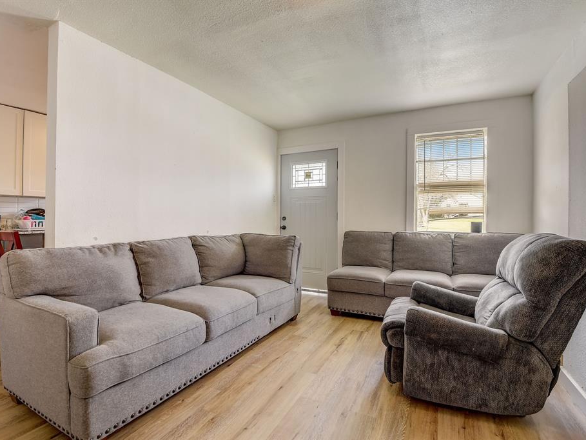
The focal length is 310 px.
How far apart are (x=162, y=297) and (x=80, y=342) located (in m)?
0.88

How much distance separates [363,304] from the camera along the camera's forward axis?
346cm

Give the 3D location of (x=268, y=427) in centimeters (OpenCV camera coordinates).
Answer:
(-13, 109, 166)

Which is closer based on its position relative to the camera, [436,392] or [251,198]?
[436,392]

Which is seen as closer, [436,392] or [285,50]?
[436,392]

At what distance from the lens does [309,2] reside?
6.59 ft

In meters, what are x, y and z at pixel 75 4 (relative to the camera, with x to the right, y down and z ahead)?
(-1.42, -1.40, 2.00)

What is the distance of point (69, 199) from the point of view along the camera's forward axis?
2.24 meters

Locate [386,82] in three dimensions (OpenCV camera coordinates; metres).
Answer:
(0.95, -1.40, 3.26)

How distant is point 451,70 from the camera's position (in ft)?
9.77

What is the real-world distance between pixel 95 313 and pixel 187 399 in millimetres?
798

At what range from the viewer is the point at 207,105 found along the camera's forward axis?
358cm

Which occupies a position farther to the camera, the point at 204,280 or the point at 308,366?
the point at 204,280

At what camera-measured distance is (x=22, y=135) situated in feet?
12.7

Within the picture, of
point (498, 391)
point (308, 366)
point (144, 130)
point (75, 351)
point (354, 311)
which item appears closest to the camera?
point (75, 351)

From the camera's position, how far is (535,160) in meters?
3.51

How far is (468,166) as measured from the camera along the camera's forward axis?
3.92 meters

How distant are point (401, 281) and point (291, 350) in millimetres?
1380

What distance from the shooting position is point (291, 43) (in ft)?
8.14

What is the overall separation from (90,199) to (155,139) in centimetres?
86

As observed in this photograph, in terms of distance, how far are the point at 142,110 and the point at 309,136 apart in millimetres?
2593

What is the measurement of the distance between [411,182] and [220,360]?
3.15 metres

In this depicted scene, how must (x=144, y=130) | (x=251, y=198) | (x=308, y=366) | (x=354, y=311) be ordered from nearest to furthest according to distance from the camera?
(x=308, y=366) → (x=144, y=130) → (x=354, y=311) → (x=251, y=198)
